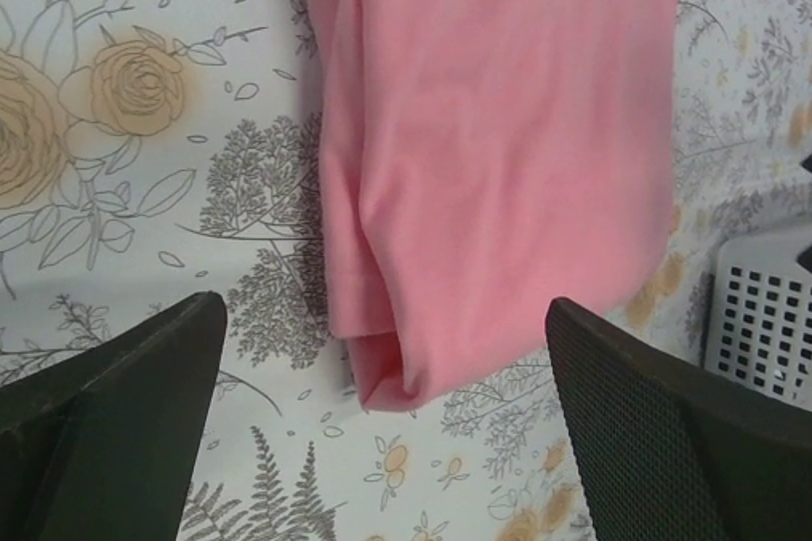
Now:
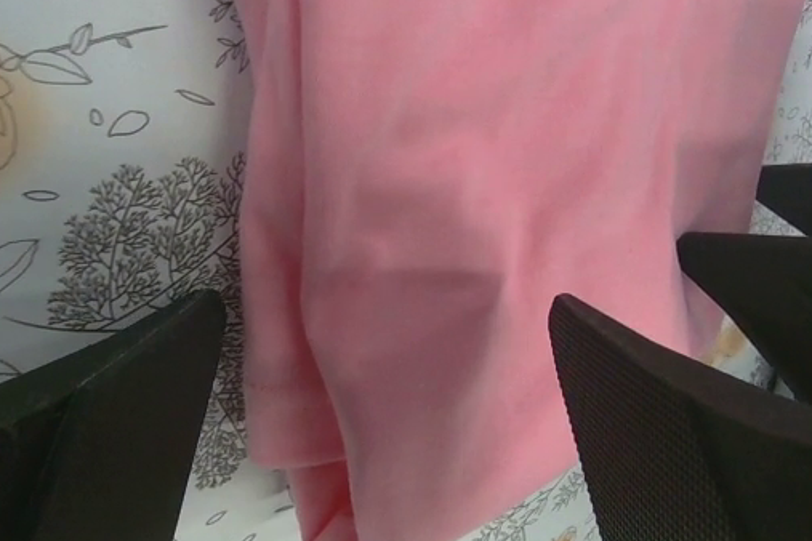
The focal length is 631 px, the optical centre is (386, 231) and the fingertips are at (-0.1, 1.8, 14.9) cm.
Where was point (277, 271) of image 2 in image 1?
[346, 188]
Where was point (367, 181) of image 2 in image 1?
[404, 118]
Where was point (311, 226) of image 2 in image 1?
[371, 150]
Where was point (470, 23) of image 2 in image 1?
[459, 13]
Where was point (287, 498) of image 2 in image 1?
[351, 385]
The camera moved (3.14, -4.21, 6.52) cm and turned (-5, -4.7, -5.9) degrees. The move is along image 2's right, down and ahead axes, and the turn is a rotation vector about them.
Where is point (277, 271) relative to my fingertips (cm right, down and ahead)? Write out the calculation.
Match in image 1: (346, 188)
Lens distortion: small
With the camera's turn undone = (346, 188) rotated by (5, 4.7, 5.9) degrees = (405, 131)
Parallax in y = 131 - 271 = -140 px
Pixels from centre = 131 - 231 = -100 px
Depth = (focal length * move down - pixels from centre * move ahead) / parallax = (631 * (-4.21) - (-100) * 6.52) / (-140) = (-2656.51 - (-652)) / (-140) = -2004.51 / (-140) = 14.3 cm
Right of the camera = (x - centre x) * depth / focal length = (277 - 386) * 14.3 / 631 = -2.5 cm
Down from the camera = (y - centre y) * depth / focal length = (271 - 231) * 14.3 / 631 = 0.9 cm
From the fingertips = (right, down, depth) - fingertips = (-2.5, 0.9, 14.3) - (-0.1, 1.8, 14.9) = (-2.4, -0.9, -0.6) cm
Between the fingers? maybe
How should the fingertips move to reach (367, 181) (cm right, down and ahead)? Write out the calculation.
Match in image 1: (404, 118)
Lens distortion: small
With the camera's turn undone = (404, 118) rotated by (5, 4.7, 5.9) degrees = (472, 64)
Parallax in y = 64 - 181 = -117 px
Pixels from centre = 64 - 231 = -167 px
Depth = (focal length * move down - pixels from centre * move ahead) / parallax = (631 * (-4.21) - (-167) * 6.52) / (-117) = (-2656.51 - (-1088.84)) / (-117) = -1567.67 / (-117) = 13.4 cm
Right of the camera = (x - centre x) * depth / focal length = (367 - 386) * 13.4 / 631 = -0.4 cm
Down from the camera = (y - centre y) * depth / focal length = (181 - 231) * 13.4 / 631 = -1.1 cm
From the fingertips = (right, down, depth) - fingertips = (-0.4, -1.1, 13.4) - (-0.1, 1.8, 14.9) = (-0.3, -2.9, -1.5) cm
Between the fingers? no
